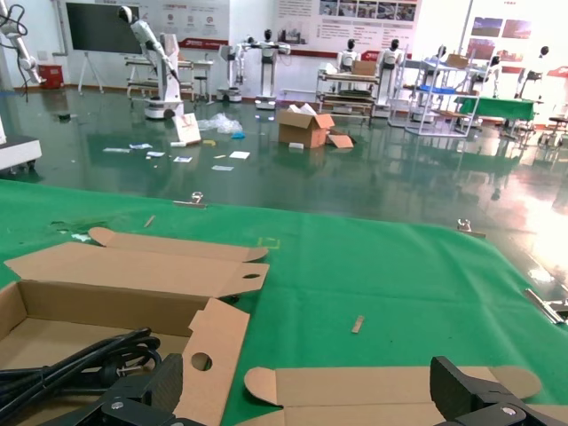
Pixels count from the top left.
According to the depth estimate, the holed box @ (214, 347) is 33cm from the camera.
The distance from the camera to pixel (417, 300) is 50cm.
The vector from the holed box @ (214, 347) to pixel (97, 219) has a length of 46cm.
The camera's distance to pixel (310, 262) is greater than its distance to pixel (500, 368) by 19cm.
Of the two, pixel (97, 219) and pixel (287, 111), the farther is pixel (287, 111).
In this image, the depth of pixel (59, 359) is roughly 36cm.
